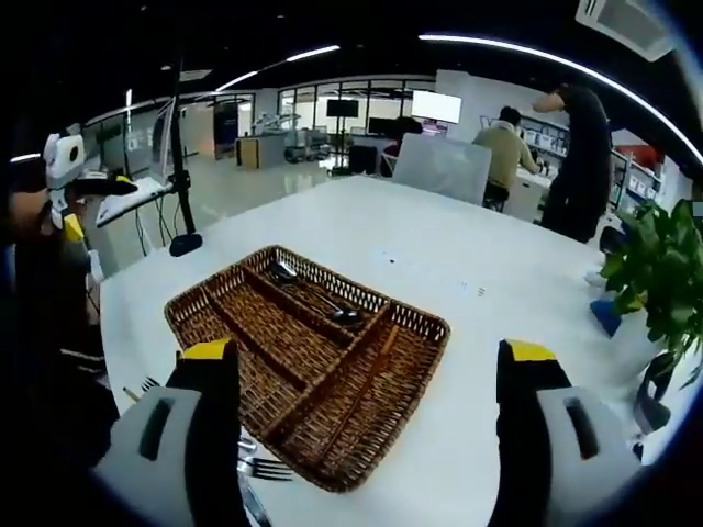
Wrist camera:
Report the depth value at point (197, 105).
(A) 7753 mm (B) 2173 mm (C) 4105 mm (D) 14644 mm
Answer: (C)
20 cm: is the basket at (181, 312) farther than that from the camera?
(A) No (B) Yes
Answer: (B)
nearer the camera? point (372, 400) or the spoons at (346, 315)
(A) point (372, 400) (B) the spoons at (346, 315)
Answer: (A)
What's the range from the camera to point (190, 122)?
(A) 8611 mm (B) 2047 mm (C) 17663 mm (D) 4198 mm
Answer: (D)
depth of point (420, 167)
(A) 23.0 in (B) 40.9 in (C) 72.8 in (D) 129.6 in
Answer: (B)
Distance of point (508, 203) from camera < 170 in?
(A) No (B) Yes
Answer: (B)
